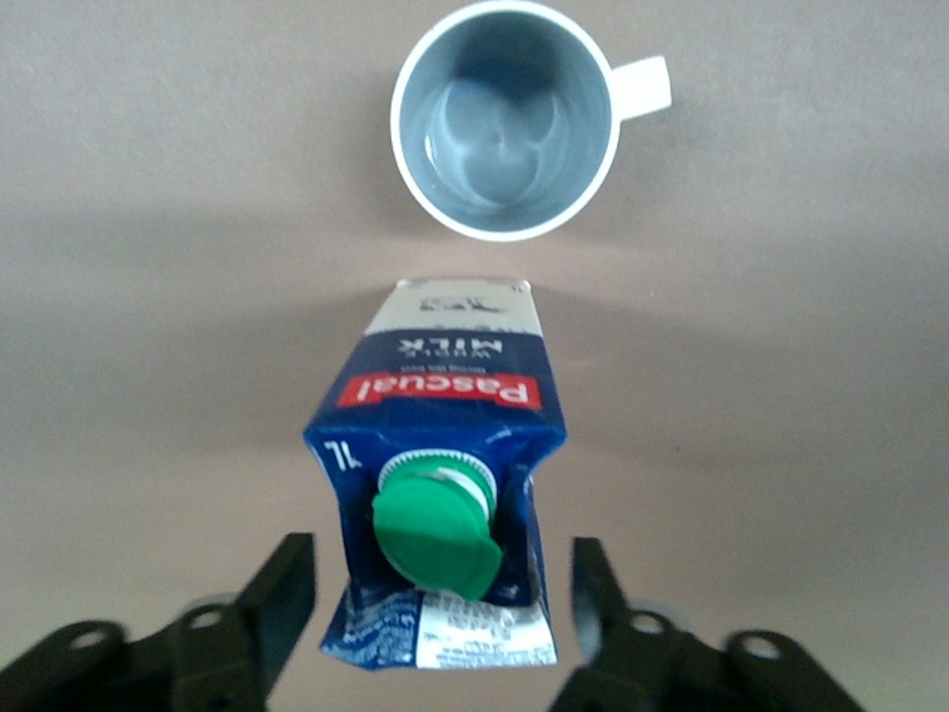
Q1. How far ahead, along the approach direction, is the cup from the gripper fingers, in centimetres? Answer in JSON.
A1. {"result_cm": 14.6}

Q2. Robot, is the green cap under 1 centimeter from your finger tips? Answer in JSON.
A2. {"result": false}

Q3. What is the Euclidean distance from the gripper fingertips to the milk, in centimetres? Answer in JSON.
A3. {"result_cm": 4.1}

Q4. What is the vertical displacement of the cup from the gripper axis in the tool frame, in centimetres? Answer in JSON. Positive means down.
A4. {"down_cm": -17.5}

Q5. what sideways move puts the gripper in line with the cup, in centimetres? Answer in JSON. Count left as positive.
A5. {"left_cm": -2.3}

